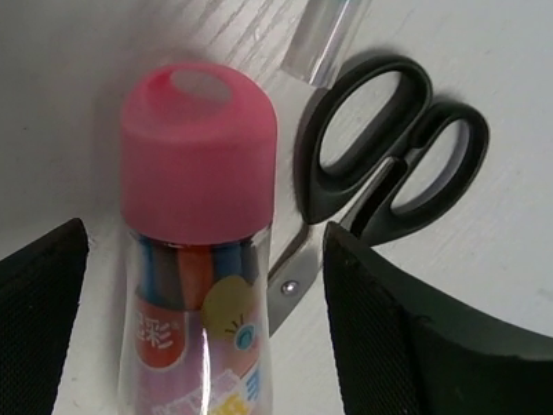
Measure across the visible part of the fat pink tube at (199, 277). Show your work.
Real size ≈ 4.0 cm
Edges: (128, 277), (267, 278)
Size in pixels = √((267 − 128)² + (278 − 277)²) = 139 px
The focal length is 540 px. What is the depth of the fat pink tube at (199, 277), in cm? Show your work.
Depth = focal length × real size ÷ size in pixels = 540 × 4.0 ÷ 139 = 15.5 cm
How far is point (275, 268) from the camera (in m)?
0.194
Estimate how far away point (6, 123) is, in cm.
15.4
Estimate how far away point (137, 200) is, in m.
0.137
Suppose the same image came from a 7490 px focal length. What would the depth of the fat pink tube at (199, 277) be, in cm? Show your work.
Depth = focal length × real size ÷ size in pixels = 7490 × 4.0 ÷ 139 = 215.5 cm
